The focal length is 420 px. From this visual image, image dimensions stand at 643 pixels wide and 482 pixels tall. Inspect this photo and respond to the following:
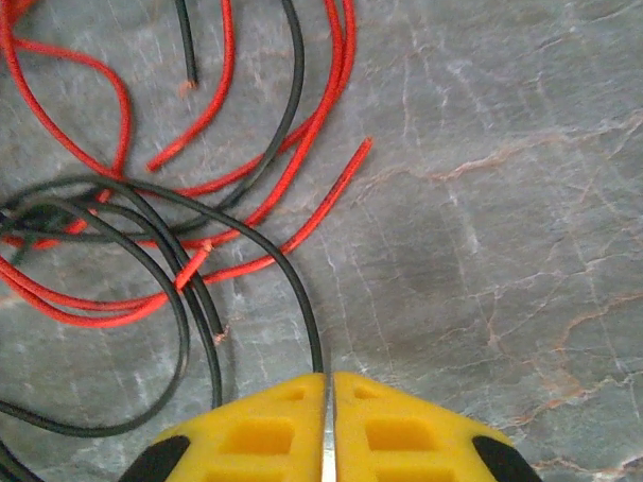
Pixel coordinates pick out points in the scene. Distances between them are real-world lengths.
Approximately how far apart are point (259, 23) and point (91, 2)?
0.069 metres

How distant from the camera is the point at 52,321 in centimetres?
15.7

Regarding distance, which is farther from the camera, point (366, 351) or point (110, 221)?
point (110, 221)

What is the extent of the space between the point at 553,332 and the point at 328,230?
7.5 cm

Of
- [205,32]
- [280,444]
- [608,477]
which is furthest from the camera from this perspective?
[205,32]

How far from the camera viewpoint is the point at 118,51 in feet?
0.502

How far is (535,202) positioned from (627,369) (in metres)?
0.054

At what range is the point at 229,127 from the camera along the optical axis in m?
0.144

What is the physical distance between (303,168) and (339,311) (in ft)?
0.159

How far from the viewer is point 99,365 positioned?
0.500 ft

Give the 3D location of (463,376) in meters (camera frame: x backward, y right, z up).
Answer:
(-0.126, 0.043, -0.041)

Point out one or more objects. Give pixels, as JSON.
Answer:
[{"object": "black cable", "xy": [293, 276]}]

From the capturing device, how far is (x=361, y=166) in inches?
5.28

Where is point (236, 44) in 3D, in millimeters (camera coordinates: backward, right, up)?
(-144, -30, 69)

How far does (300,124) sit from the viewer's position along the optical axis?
0.138m

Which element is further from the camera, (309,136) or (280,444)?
(309,136)

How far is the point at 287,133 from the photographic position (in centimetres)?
14.0

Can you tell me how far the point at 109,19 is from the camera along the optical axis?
0.506 ft
